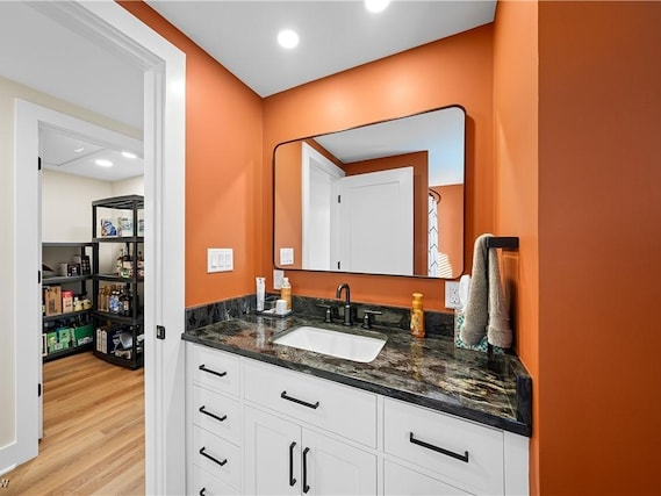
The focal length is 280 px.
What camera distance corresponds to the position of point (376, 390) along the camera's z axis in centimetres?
85

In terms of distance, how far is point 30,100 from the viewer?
5.34 feet

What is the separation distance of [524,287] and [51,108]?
2718mm

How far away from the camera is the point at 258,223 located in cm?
180

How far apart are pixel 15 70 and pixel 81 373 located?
8.84 ft

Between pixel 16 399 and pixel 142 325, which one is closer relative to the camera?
pixel 16 399

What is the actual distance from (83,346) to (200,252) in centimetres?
318

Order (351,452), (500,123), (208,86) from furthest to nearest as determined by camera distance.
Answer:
(208,86)
(500,123)
(351,452)

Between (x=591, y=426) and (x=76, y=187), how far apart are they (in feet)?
16.2

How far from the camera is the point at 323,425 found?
94 centimetres

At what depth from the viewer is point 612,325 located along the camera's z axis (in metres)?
0.59

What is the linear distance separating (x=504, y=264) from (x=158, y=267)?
139cm

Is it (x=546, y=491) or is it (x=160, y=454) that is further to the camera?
(x=160, y=454)

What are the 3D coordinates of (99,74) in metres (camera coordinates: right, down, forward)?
(-1.36, -1.01, 1.56)

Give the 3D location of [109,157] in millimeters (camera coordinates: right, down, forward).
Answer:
(-2367, -967, 2853)

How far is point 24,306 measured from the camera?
1591 millimetres

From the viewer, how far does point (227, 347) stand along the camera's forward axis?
1.13 meters

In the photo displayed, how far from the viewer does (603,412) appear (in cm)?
59

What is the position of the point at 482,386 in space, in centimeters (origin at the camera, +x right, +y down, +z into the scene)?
(44, 40, 84)

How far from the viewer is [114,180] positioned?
12.4 feet

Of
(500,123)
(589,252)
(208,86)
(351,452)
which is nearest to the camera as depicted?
(589,252)

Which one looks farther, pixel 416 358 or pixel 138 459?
pixel 138 459

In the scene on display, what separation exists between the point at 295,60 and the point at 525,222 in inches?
53.7
